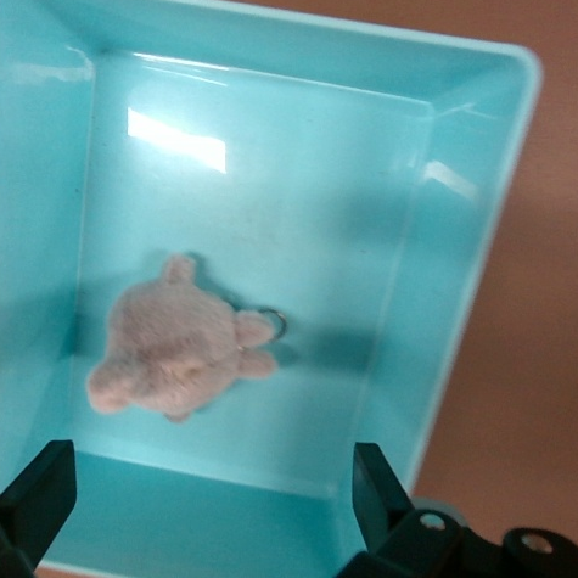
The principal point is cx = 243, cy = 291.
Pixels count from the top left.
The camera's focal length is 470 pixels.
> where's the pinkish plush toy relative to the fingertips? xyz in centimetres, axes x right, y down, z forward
(-2.9, -2.4, 11.6)
